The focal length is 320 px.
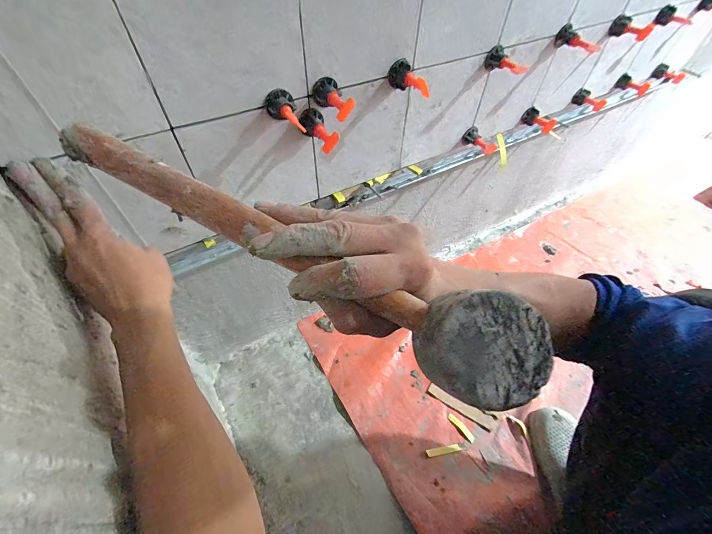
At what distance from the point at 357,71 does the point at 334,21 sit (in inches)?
2.24

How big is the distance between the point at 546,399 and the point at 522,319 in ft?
2.250

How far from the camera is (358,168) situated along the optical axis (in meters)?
0.485

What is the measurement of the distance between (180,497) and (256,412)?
1.409 feet

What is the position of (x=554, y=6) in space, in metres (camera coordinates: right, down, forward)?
(0.291, -0.382, 0.463)

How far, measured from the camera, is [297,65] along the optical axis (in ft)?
1.109

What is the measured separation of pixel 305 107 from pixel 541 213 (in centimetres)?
92.8

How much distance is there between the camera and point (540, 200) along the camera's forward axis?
3.297ft

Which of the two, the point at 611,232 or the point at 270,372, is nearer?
the point at 270,372

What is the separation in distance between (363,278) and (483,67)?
0.463 metres

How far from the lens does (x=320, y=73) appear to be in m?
0.355

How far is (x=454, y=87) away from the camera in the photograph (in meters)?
0.468

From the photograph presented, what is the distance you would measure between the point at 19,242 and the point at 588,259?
1.127 meters

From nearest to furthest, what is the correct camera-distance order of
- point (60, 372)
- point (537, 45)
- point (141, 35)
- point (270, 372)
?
point (60, 372) < point (141, 35) < point (537, 45) < point (270, 372)

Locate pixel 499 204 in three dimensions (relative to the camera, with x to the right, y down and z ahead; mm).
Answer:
(399, -175, 881)

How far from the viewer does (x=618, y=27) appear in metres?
0.555

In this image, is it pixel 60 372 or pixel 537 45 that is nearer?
pixel 60 372

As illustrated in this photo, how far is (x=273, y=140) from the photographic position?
37.6cm

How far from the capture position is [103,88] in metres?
0.271

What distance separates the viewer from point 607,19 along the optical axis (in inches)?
21.44

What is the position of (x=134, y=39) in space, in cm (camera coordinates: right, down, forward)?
(-18.1, -18.7, 25.9)

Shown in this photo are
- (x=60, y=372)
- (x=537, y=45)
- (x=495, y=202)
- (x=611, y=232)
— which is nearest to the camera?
(x=60, y=372)

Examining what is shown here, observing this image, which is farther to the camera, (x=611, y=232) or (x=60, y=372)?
(x=611, y=232)
